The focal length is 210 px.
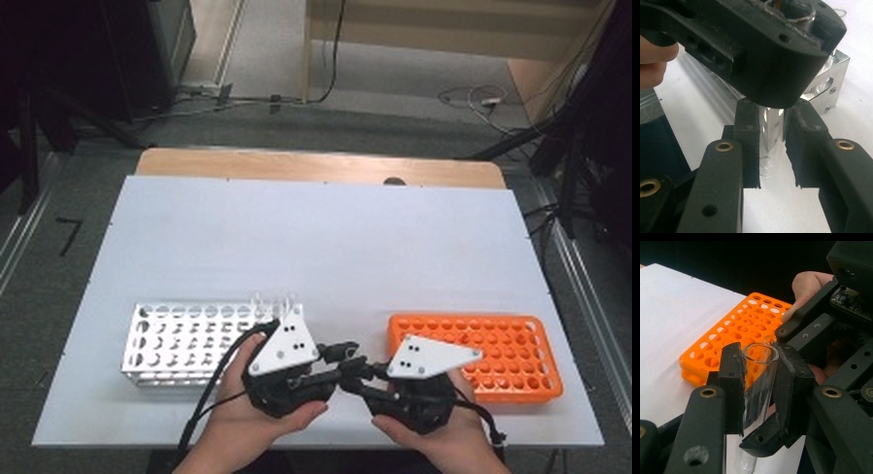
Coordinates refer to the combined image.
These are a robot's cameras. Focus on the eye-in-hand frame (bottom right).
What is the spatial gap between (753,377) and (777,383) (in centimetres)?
1.1

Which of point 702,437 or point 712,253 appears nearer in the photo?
point 702,437

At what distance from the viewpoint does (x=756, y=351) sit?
9.9 cm

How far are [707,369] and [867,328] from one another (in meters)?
0.17

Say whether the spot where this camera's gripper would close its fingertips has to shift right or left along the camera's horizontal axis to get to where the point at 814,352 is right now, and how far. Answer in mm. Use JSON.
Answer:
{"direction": "right", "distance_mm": 37}

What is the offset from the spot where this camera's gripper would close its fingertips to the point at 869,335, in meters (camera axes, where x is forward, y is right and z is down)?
(0.011, 0.064, -0.019)

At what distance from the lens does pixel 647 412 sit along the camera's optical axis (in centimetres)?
23.9

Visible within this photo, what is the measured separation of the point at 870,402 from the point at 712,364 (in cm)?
19.5

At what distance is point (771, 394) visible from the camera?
0.321ft

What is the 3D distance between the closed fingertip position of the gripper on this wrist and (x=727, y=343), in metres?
0.19

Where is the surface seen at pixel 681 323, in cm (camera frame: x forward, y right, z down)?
(38.0, -14.1, -6.4)

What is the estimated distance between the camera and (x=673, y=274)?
526 mm

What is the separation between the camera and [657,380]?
0.28 metres

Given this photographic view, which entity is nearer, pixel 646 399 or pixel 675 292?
pixel 646 399

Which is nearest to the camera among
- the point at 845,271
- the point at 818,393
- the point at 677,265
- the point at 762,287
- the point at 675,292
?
the point at 818,393

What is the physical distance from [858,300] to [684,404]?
220 mm

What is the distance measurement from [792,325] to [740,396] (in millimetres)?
74

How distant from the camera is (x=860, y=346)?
0.414ft

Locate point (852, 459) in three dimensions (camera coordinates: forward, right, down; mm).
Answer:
(51, 22, 23)

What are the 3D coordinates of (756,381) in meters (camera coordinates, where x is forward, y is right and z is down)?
(0.089, 0.000, 0.010)

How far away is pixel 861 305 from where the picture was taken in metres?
0.12

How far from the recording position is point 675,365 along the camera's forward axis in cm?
30.1

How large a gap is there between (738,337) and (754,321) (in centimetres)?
5.0

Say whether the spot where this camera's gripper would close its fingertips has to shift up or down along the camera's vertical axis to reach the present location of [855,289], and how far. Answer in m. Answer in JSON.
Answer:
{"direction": "up", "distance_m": 0.044}

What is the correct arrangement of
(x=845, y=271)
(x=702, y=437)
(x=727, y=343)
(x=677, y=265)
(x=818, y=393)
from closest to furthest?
(x=702, y=437), (x=818, y=393), (x=845, y=271), (x=727, y=343), (x=677, y=265)

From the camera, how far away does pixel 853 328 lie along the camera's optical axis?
0.13 m

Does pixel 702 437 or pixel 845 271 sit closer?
pixel 702 437
